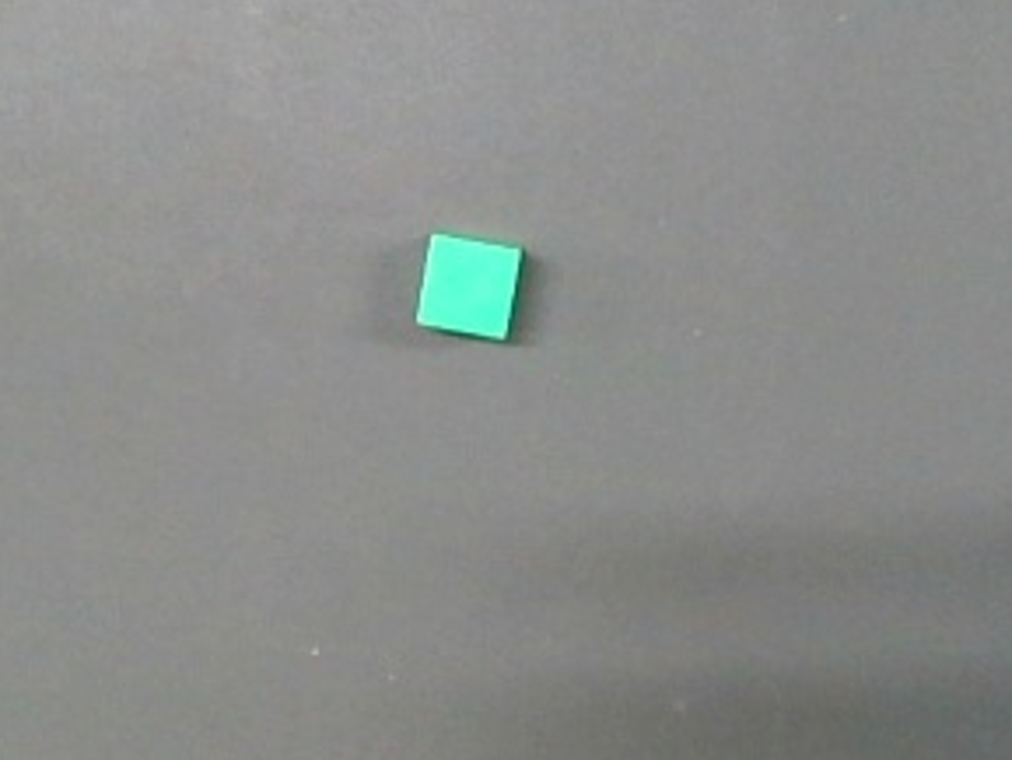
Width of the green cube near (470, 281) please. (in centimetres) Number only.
3.6
